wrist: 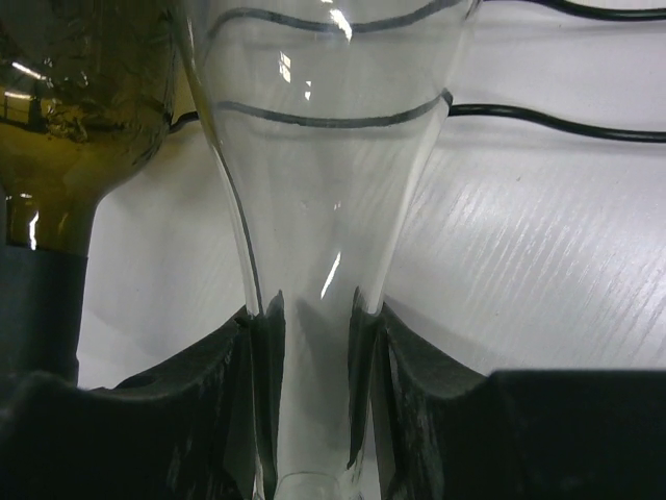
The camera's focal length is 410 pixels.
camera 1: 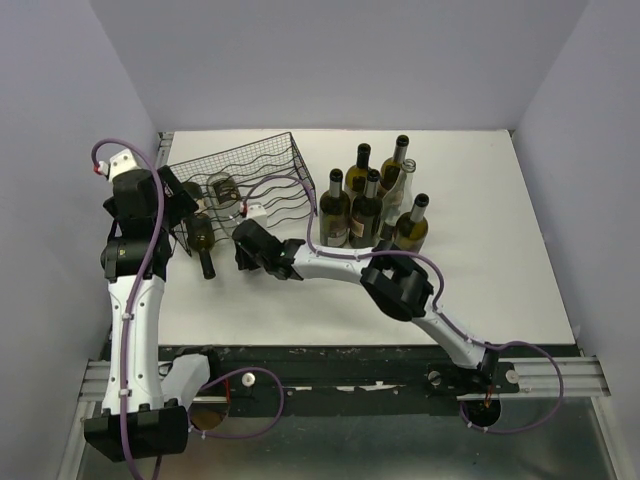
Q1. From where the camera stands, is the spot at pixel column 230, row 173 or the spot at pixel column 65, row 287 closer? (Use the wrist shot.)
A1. The spot at pixel column 65, row 287.

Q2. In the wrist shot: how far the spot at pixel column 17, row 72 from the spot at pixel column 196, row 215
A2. Approx. 78 mm.

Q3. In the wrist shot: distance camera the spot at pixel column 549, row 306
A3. Approx. 135 mm.

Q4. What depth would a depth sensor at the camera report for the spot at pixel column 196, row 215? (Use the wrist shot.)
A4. Approx. 179 mm.

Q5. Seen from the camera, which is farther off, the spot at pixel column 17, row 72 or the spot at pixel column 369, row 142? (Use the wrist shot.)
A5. The spot at pixel column 369, row 142.

